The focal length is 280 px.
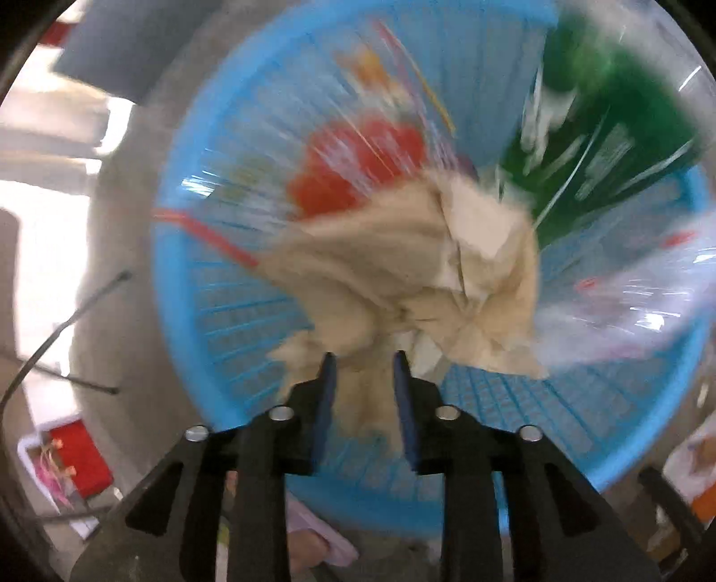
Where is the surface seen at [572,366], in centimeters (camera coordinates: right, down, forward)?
(10.1, 3.5, 10.3)

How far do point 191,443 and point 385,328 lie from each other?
0.309 feet

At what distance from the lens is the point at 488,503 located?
0.143 ft

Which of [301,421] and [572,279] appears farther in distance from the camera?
[572,279]

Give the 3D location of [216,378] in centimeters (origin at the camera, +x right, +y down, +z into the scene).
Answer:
(-6.1, 3.4, 9.8)

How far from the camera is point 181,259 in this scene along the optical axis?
96 mm

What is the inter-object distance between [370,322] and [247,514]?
96mm

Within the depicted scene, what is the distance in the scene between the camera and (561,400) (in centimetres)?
9.9

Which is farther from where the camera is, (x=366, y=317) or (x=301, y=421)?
(x=366, y=317)

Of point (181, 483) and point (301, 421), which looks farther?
point (301, 421)

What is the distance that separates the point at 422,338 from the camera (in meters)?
0.127

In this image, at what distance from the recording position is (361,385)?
121 millimetres

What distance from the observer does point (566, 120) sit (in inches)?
3.10

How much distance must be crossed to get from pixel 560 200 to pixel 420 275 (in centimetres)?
7.9

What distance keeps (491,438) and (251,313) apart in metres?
0.107

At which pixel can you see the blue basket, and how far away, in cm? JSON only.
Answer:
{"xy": [582, 403], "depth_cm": 9.1}

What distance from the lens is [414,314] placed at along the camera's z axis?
0.126 meters

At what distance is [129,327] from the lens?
34.3 centimetres

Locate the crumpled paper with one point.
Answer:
(403, 269)
